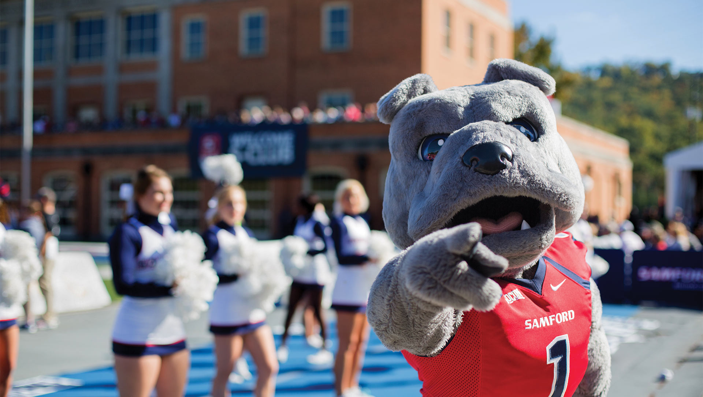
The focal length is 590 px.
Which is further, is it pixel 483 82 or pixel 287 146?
pixel 287 146

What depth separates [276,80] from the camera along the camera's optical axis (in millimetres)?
23453

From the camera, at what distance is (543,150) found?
170 cm

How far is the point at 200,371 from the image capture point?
251 inches

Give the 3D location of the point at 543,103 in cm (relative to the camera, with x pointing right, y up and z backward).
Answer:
(61, 30, -185)

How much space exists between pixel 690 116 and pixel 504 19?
28.3ft

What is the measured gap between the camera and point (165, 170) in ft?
73.2

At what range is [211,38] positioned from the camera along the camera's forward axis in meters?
24.5

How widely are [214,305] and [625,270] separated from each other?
928 centimetres

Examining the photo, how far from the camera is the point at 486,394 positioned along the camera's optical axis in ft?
5.46

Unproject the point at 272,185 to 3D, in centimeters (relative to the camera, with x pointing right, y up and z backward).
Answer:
(-292, 47, -2177)

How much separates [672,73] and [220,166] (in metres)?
6.05

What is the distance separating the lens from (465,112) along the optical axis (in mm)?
1782

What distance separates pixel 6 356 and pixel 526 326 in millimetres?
4088

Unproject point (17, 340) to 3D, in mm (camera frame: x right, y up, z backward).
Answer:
(-2527, -1075, -4430)

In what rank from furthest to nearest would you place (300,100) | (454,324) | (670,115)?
(670,115)
(300,100)
(454,324)

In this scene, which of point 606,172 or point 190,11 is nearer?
point 190,11

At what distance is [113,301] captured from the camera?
440 inches

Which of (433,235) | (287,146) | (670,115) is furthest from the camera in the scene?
(670,115)

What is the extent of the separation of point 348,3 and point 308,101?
403 centimetres

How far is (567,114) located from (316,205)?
58.2 metres

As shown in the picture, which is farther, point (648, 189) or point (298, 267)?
point (648, 189)

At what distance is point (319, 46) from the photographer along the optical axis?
22.9m
